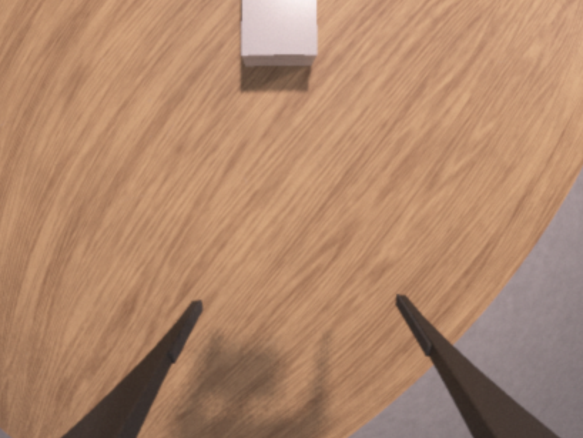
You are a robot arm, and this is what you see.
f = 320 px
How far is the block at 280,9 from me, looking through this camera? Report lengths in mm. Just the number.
169

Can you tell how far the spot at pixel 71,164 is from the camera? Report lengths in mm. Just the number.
211

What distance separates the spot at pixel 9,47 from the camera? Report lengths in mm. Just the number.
179

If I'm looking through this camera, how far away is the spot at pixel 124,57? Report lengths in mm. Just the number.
195

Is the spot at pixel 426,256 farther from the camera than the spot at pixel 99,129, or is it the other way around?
spot at pixel 426,256

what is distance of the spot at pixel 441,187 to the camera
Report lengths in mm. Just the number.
233

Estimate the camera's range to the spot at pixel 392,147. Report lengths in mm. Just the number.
223

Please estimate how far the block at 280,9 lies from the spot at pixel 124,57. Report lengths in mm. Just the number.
120

